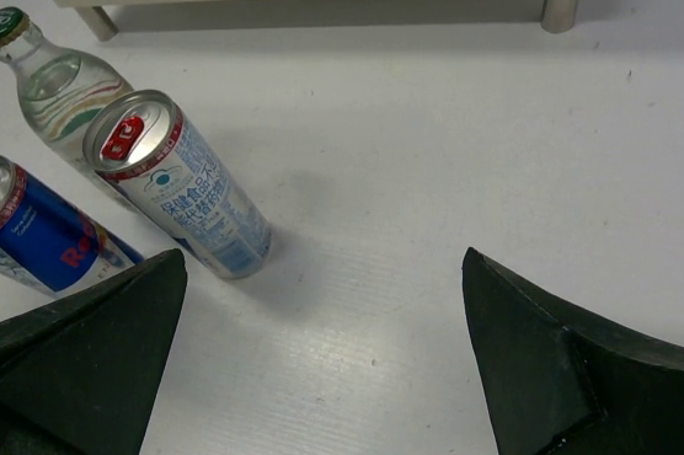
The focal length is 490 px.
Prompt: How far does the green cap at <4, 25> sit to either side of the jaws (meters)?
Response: About 0.171 meters left.

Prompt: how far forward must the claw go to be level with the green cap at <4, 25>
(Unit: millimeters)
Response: I'd say 150 millimeters.

